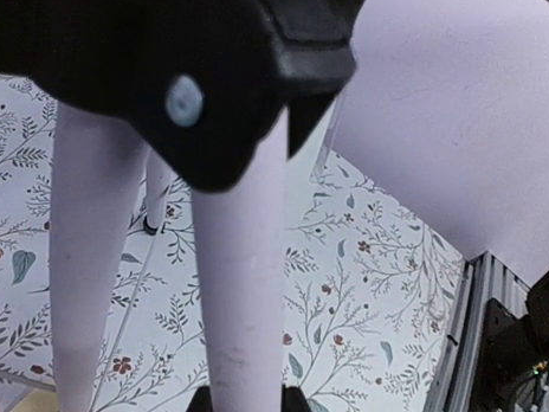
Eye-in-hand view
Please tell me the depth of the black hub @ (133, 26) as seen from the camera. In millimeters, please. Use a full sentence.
From the viewpoint of this photo, the black hub @ (133, 26) is 44 mm away.
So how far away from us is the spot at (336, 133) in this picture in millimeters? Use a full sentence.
Judging by eye, the spot at (336, 133) is 659 mm from the camera.
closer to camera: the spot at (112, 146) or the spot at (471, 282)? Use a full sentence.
From the camera's viewpoint, the closer of the spot at (112, 146) and the spot at (471, 282) is the spot at (112, 146).
